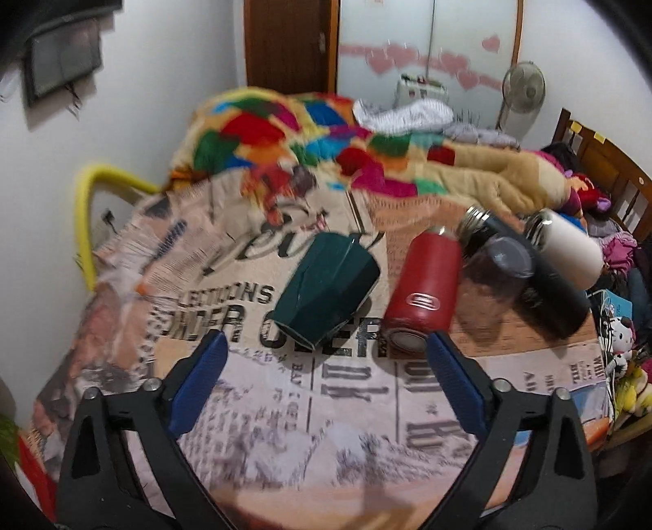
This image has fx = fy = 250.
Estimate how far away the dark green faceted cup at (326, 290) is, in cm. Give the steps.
True size ≈ 6.3 cm
Edge pixels: (294, 271), (357, 310)
Size in the image = √((357 − 294)² + (310 − 271)²) = 74 px
Depth = focal length × true size ÷ size in the image = 250 × 6.3 ÷ 74 = 21.3 cm
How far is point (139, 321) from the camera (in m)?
0.278
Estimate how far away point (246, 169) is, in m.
0.489
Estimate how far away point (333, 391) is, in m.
0.194
